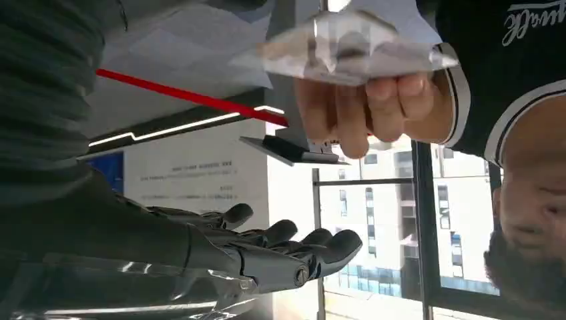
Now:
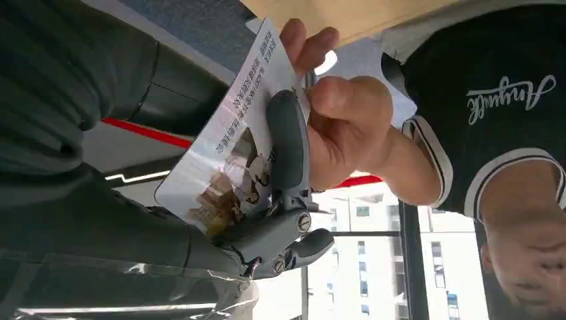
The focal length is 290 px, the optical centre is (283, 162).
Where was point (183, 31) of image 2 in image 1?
out of view
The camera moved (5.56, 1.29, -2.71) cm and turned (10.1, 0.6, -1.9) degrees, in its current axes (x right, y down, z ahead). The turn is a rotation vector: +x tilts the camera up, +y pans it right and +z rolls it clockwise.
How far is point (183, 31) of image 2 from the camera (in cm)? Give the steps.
In image 1: out of view, so can't triangulate
Depth by eye ≈ 174.8 cm
